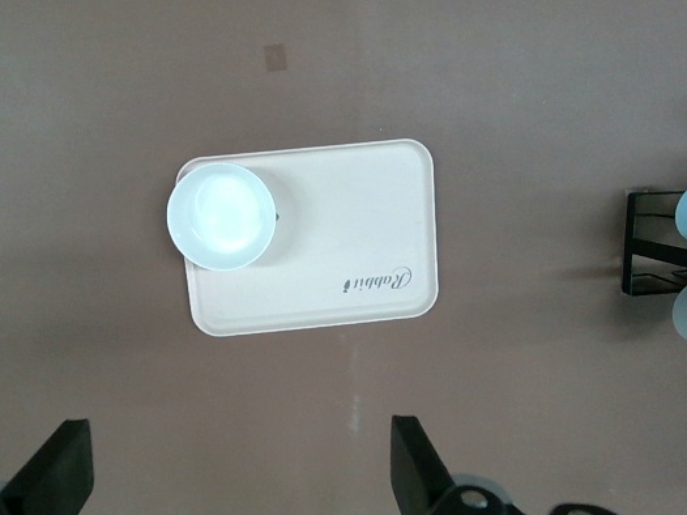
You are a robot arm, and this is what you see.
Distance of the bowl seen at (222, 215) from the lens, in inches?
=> 23.2
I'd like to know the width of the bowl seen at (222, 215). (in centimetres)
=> 12.0
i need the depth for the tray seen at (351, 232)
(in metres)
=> 0.616
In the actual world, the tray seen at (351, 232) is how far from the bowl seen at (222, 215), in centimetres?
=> 15.8
